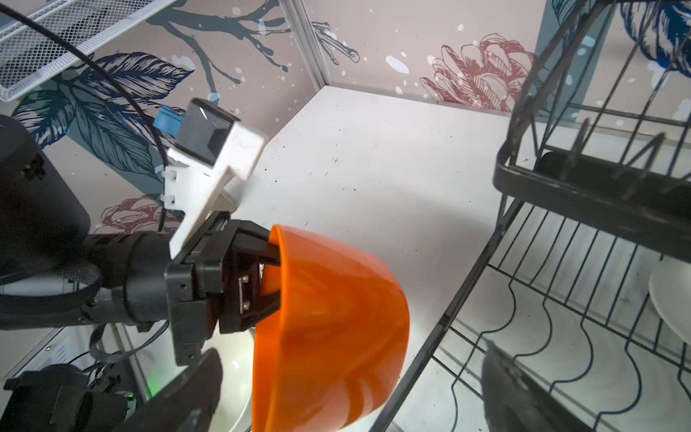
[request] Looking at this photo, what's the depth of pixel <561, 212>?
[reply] Roughly 4.8 inches from the viewpoint.
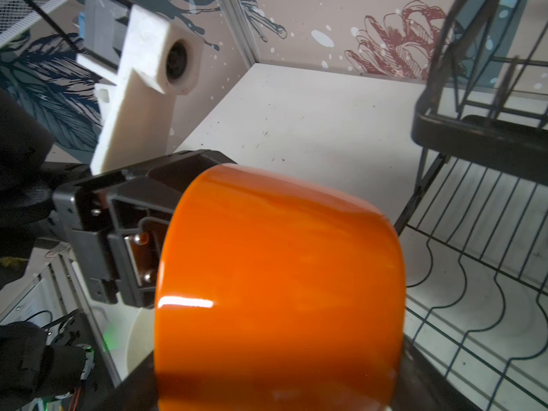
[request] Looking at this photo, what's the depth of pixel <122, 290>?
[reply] Roughly 5.1 inches from the viewpoint.
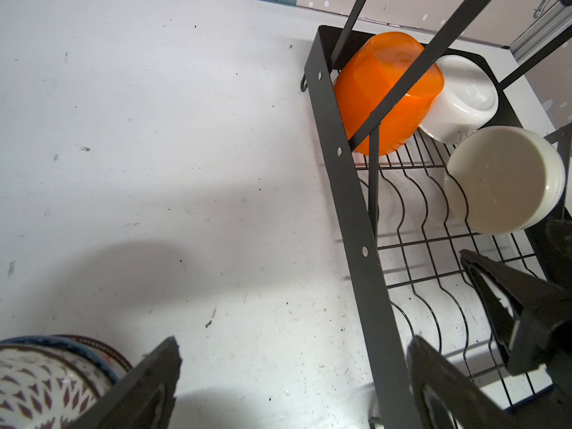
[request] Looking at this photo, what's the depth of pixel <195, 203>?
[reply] Roughly 9.7 inches from the viewpoint.
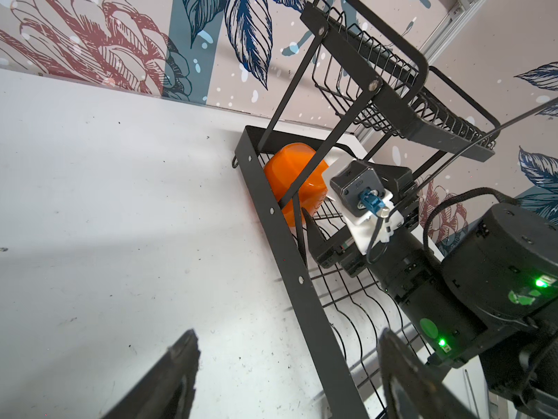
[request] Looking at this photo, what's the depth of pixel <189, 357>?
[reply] Roughly 3.6 inches from the viewpoint.
